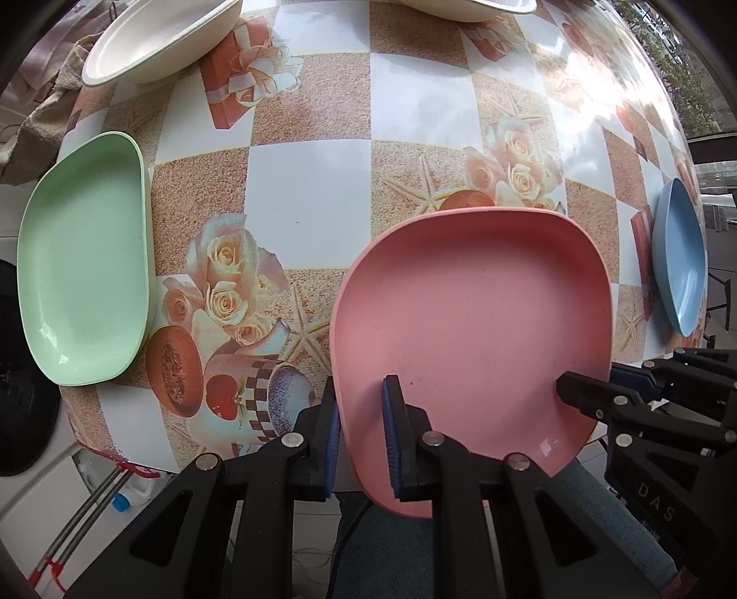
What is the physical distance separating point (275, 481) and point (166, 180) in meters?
0.19

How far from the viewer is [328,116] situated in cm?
14.4

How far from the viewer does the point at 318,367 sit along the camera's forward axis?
16.7 cm

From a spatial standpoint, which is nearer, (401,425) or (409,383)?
(401,425)

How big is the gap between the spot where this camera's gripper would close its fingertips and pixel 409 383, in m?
0.03

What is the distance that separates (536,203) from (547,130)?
0.07 m

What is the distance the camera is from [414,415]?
0.10m

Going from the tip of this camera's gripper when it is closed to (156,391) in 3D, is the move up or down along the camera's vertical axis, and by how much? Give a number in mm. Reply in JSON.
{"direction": "down", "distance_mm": 21}

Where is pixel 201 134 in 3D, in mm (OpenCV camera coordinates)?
(-107, -120, 139)

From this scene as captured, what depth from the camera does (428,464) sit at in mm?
71

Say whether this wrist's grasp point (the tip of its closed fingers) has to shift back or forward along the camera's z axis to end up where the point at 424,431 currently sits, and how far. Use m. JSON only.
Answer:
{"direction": "back", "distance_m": 0.045}

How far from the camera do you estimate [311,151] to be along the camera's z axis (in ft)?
0.48

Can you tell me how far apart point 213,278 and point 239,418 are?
3.64 inches

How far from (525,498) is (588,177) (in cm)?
24.8

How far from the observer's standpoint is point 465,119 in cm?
15.0

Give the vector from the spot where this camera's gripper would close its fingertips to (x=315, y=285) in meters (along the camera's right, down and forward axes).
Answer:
(-0.026, -0.051, 0.029)

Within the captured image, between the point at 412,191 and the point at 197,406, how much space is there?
0.648 ft

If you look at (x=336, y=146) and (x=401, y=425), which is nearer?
(x=401, y=425)

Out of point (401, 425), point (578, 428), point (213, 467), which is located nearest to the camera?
point (213, 467)

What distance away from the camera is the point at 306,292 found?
0.526 feet

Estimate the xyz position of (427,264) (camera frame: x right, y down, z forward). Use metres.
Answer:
(0.032, -0.025, 0.136)

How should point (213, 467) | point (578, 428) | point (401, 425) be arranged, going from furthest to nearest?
point (578, 428) > point (401, 425) > point (213, 467)

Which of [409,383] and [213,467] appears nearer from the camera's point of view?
[213,467]

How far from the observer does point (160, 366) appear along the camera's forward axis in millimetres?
159

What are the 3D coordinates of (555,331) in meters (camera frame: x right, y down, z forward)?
(0.119, 0.011, 0.146)

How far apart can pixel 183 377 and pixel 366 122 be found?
8.00 inches

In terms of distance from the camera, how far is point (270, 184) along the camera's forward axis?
14.9 cm
